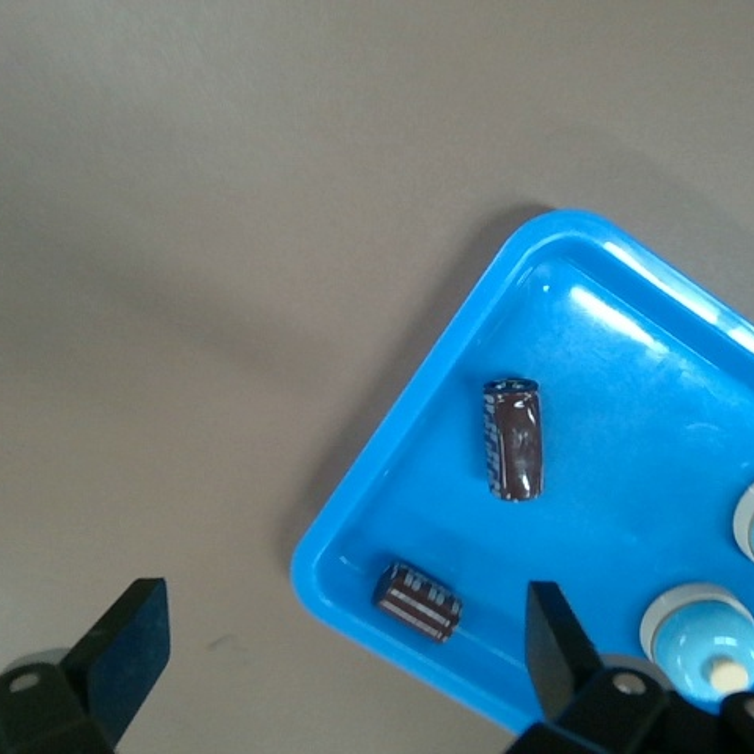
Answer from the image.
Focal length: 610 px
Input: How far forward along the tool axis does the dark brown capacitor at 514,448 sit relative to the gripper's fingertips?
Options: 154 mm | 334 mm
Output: 154 mm
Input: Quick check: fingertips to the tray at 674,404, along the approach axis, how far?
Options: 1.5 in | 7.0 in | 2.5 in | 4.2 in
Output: 7.0 in
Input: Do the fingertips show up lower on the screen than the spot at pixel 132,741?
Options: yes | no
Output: no
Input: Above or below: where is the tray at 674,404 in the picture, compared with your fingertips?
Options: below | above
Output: above
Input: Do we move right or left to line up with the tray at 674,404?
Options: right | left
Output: right
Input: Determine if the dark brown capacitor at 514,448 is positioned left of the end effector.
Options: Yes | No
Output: No
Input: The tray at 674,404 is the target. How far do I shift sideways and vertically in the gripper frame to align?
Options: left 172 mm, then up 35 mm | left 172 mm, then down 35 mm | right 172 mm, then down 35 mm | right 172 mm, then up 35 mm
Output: right 172 mm, then up 35 mm
